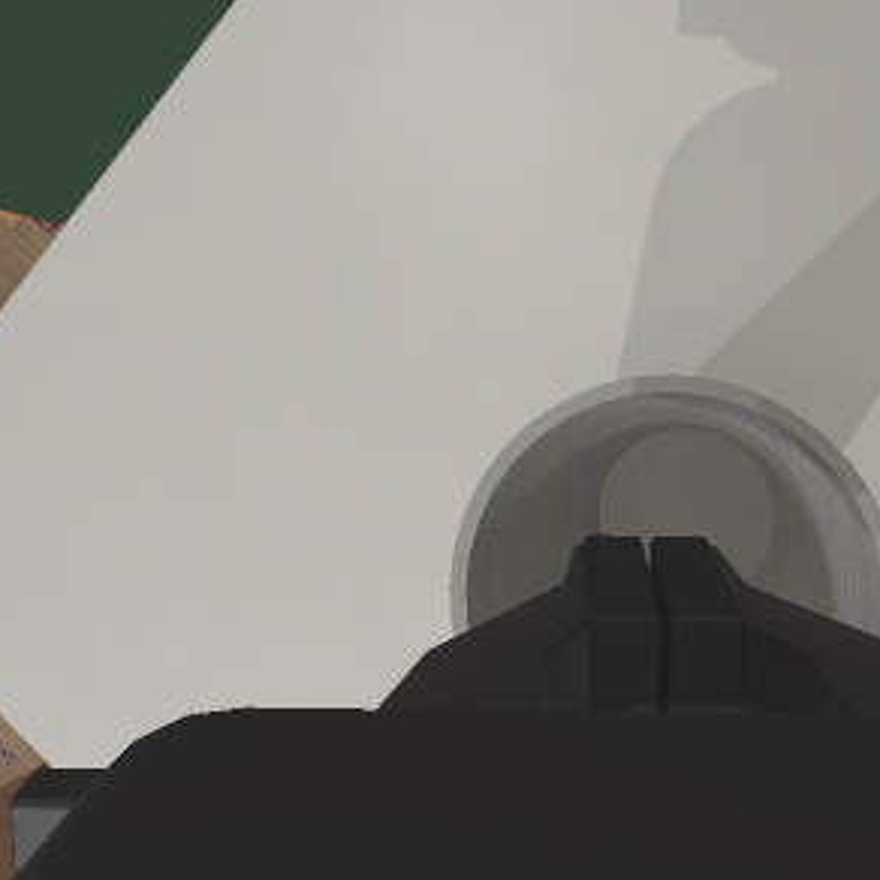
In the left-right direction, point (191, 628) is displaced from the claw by 12.8 cm left.
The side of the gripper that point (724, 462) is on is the right.
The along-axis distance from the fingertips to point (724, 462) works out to 12.7 cm.
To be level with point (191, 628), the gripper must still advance 14.6 cm.
